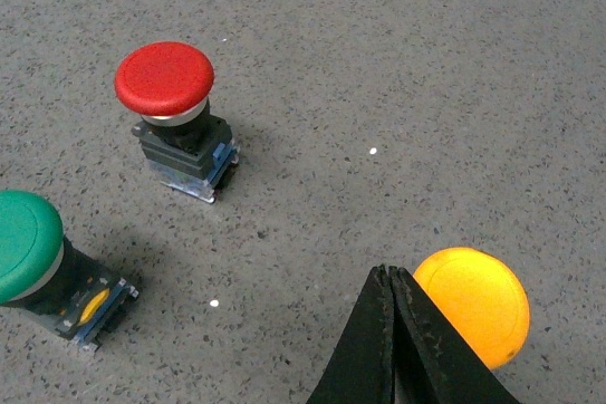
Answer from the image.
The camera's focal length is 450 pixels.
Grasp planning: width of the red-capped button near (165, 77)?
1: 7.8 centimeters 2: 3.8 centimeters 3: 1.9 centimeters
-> 2
